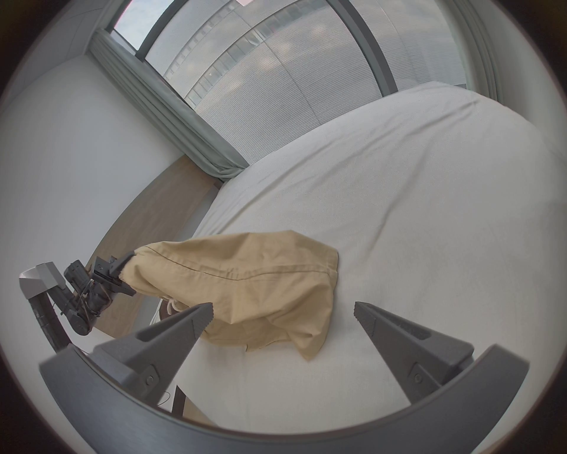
Operator: Pixel (342, 183) is how far from the camera?
a: 41.0 centimeters
b: 25.8 centimeters
c: 65.3 centimeters
Robot: a
Operator: Tell me whether pixel (262, 147) is closer to the camera than pixel (293, 180).
a: Yes
b: No
Robot: b
Operator: Ranking pixel (369, 108) and pixel (207, 216) by distance from the camera, which comes out farther?
a: pixel (207, 216)
b: pixel (369, 108)
Robot: a
Operator: distance from camera to pixel (280, 111)?
a: 52.8 centimeters
b: 102.1 centimeters
Robot: b
